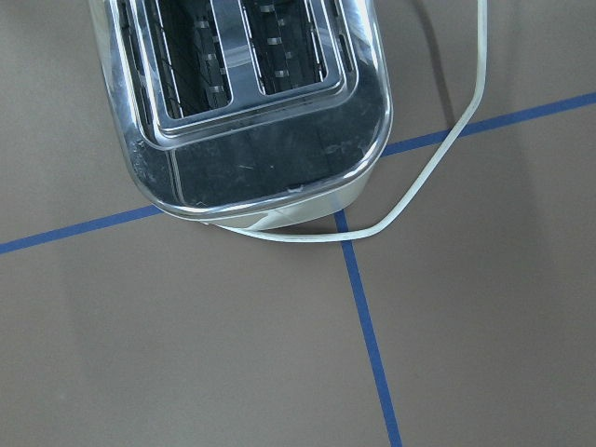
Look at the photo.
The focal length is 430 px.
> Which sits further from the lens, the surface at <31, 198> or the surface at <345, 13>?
surface at <31, 198>
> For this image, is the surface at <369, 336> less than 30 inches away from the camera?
Yep.
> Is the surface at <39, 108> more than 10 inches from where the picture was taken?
Yep.
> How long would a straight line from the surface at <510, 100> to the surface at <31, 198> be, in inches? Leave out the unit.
19.0
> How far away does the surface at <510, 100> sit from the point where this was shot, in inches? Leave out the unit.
15.8
